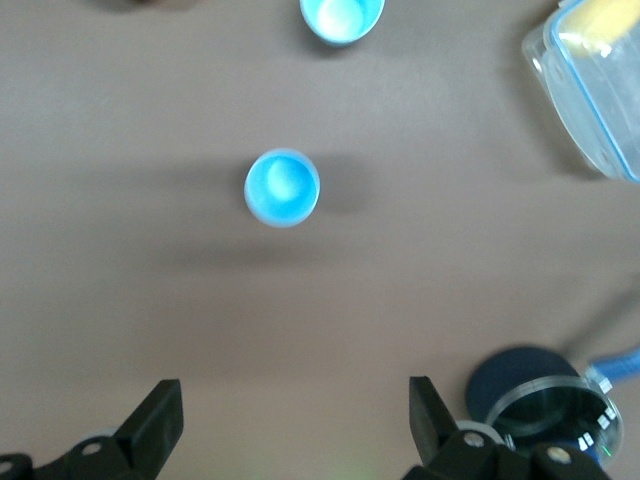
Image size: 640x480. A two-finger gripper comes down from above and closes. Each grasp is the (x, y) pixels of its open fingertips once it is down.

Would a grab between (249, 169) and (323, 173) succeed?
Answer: Yes

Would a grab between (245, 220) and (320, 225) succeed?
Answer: No

